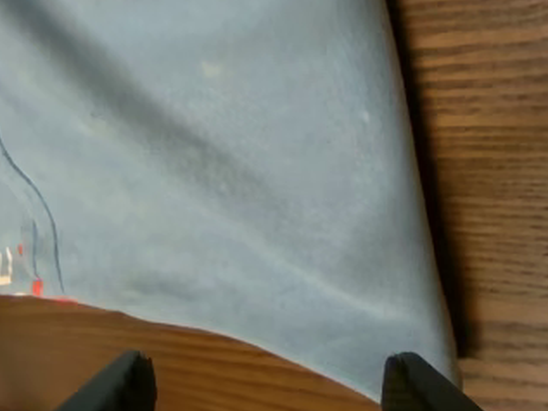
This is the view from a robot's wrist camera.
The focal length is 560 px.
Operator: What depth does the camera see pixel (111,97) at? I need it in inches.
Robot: 7.9 inches.
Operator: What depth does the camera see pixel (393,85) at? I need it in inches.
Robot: 5.5 inches.
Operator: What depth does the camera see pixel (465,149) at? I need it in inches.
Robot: 5.6 inches.
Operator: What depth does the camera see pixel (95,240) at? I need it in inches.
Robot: 10.0 inches.
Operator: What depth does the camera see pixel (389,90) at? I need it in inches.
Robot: 5.5 inches.
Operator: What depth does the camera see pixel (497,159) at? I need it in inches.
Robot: 5.4 inches.
